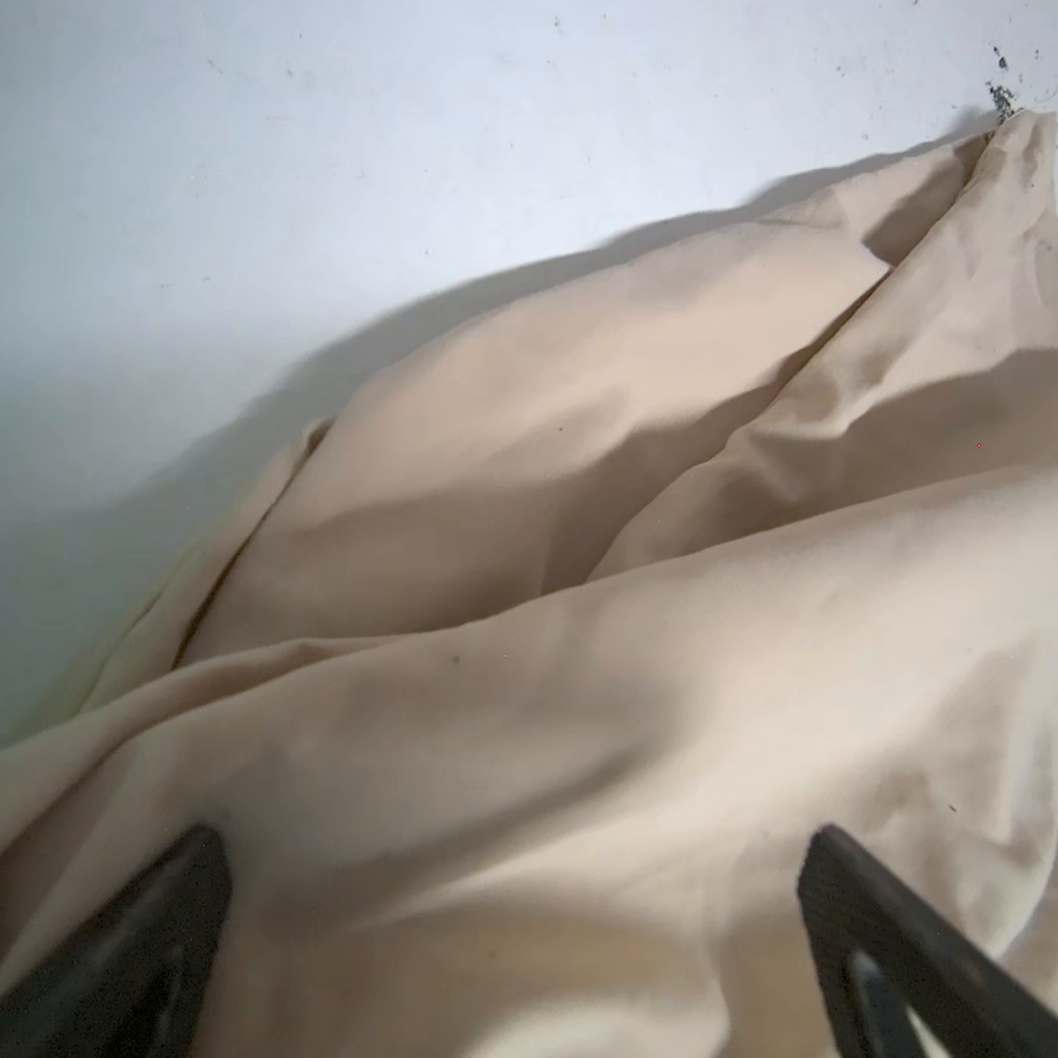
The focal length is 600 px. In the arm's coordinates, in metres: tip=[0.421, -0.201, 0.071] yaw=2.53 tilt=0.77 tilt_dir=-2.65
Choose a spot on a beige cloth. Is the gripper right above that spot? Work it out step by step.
Beige cloth: at (741, 438)
Going straight down, the gripper lands at: (417, 788)
Error right in the image ~ 0.092 m
Error up in the image ~ 0.088 m
Image right, in the arm's axes = (cos(yaw), sin(yaw)) = (cos(2.53), sin(2.53)) = (-0.819, 0.574)
Image up, in the arm's axes = (-sin(yaw), cos(yaw)) = (-0.574, -0.819)
Move = error right * image right + error up * image up = 0.092 * (-0.819, 0.574) + 0.088 * (-0.574, -0.819) = (-0.126, -0.019) m
Target = tip + move = (0.421, -0.201) + (-0.126, -0.019) = (0.295, -0.220) m
Distance to move = sqrt((-0.126)**2 + (-0.019)**2) = 0.127 m
Lined up (within 0.02 m)? 0.127 >= 0.02, so no
